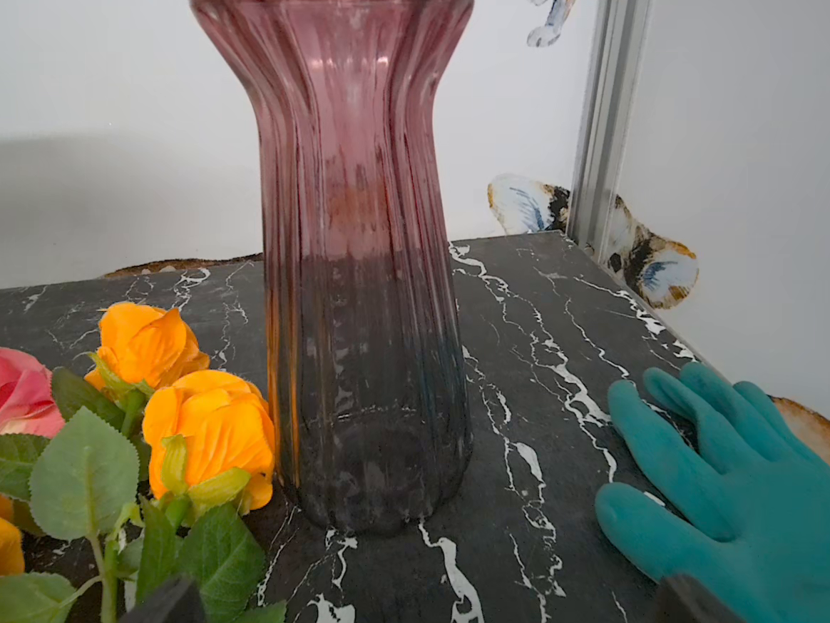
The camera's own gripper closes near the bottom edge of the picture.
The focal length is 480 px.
### For this frame, decide whether the end effector is aligned with the dark purple vase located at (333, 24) to within 50mm.
a. Yes b. No
b.

### If the hand keeps moving straight where it points, how far until the fingertips are level with the teal glove?
a. 87mm b. 122mm
a.

### Looking at the image, is the orange rose located at (147, 351) situated on the gripper's left or right?
a. left b. right
a.

### In this picture, the teal glove is left of the gripper or right?
a. left b. right
b.

